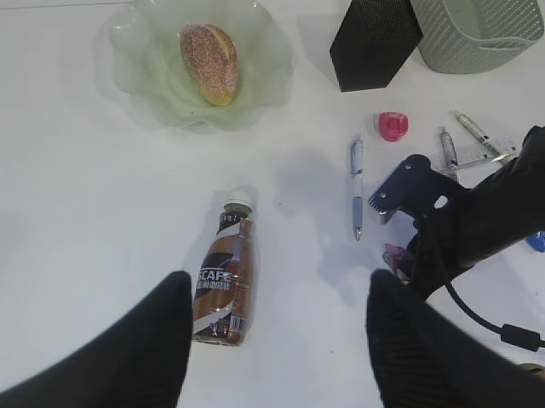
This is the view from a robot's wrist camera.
* **the coffee located at (226,281) length:** 16.8 centimetres
* **the pink sharpener located at (392,127) vs the pen holder located at (374,38) closest:** The pen holder
* **the coffee located at (226,281) width:** 6.0 centimetres
* **width of the pink sharpener located at (392,127) in scene:** 3.8 centimetres
